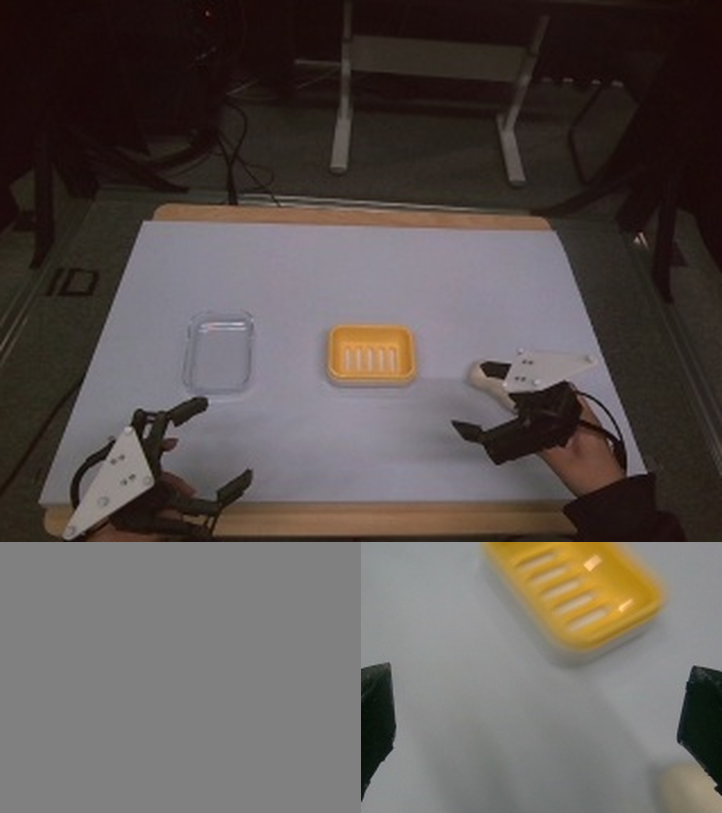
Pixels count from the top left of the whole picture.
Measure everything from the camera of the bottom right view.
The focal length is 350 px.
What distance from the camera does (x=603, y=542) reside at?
0.918 ft

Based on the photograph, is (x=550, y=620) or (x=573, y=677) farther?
(x=573, y=677)

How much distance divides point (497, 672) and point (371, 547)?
6.54 inches

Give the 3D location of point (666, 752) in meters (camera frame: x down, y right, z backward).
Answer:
(0.049, 0.081, -0.241)

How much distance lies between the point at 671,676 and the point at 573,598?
3.68 inches

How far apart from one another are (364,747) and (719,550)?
14.74 inches

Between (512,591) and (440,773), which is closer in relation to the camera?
(440,773)

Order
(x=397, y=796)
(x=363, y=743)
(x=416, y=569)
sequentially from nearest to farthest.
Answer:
(x=363, y=743), (x=397, y=796), (x=416, y=569)

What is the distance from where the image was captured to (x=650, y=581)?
10.40 inches

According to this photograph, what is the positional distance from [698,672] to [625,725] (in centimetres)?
16.2

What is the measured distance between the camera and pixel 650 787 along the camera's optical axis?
22.7cm

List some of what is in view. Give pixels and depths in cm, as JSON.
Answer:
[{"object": "pale rounded form", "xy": [696, 812], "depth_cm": 19.8}]

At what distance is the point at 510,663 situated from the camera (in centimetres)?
25.4

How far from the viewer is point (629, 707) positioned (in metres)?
0.252

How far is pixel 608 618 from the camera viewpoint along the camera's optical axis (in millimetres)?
272

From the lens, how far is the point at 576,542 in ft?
0.978

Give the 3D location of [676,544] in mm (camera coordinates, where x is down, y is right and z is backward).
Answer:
(-128, 128, -346)

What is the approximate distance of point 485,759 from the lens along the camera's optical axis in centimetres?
21.8
